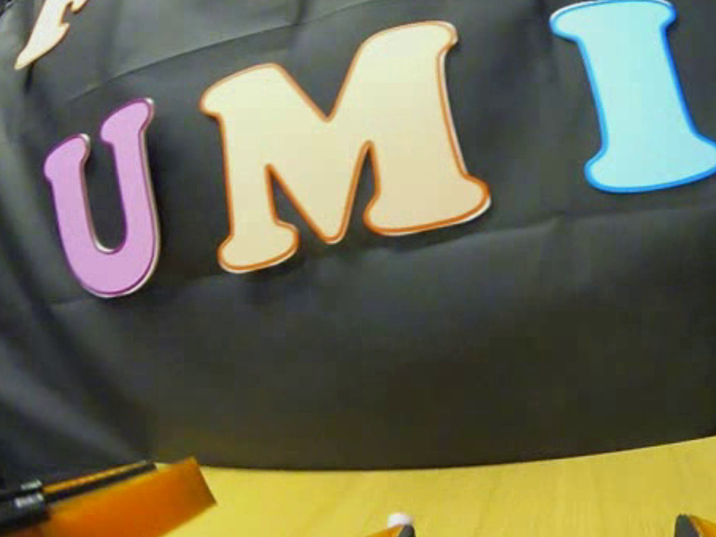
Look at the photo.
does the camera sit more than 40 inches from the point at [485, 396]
No
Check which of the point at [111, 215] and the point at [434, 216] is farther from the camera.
The point at [111, 215]
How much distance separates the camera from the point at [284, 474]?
27.3 inches
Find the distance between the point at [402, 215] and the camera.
24.2 inches
